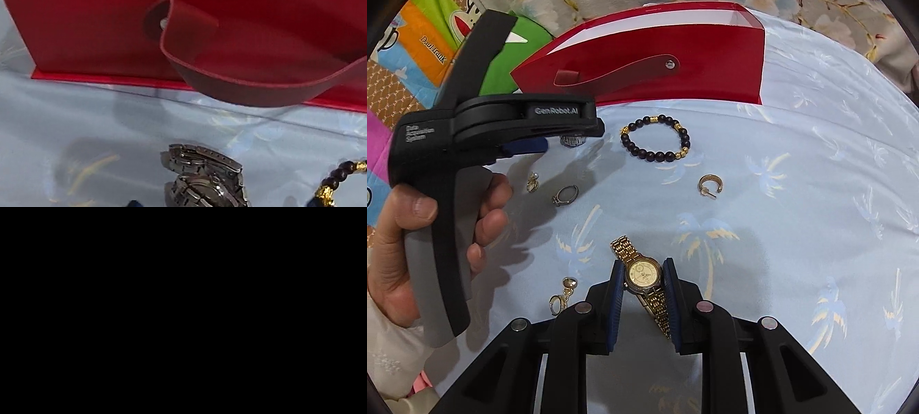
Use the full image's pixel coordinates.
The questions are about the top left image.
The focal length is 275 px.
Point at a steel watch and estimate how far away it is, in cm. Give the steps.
Position in the image: (207, 188)
Opposite edges: (170, 195), (242, 177)
Span in the image = √((242 − 170)² + (195 − 177)²) = 74 px
Physical span ≈ 3.5 cm
Distance = focal length × physical span ÷ span in the image = 275 × 3.5 ÷ 74 = 13.0 cm
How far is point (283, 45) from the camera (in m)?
0.132
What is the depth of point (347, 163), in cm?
14.7
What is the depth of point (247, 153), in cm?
14.5
